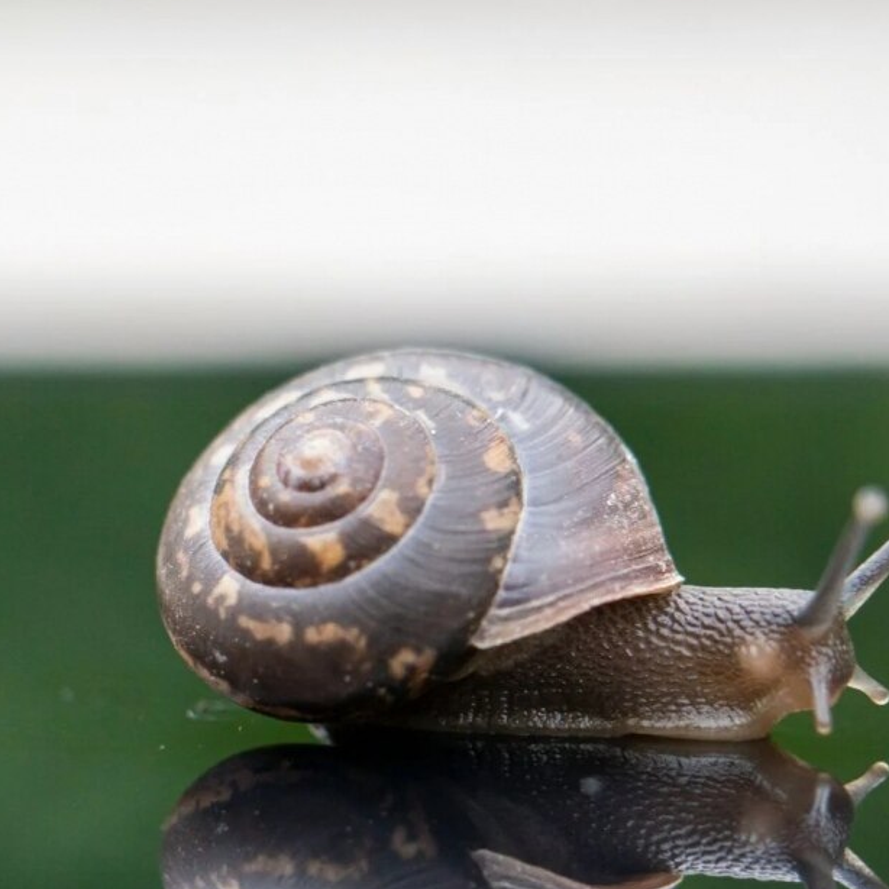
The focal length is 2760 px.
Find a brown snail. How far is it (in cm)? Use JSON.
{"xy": [484, 566], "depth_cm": 11.1}
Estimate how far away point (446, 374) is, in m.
0.117
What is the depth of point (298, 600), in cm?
11.0
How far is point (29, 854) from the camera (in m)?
0.098
